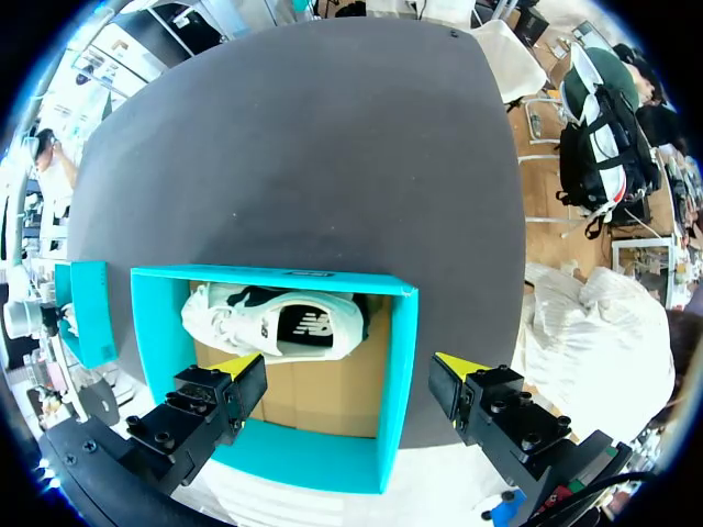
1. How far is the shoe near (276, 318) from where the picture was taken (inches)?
I'd estimate 9.4 in.
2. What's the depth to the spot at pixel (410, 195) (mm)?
328 mm from the camera.
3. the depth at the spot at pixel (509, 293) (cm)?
Maybe 32.0 cm.
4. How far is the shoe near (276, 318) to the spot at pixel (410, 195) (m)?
approx 0.252 m
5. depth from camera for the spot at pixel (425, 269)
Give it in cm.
About 33.0 cm from the camera.
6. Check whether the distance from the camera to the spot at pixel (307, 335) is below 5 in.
no
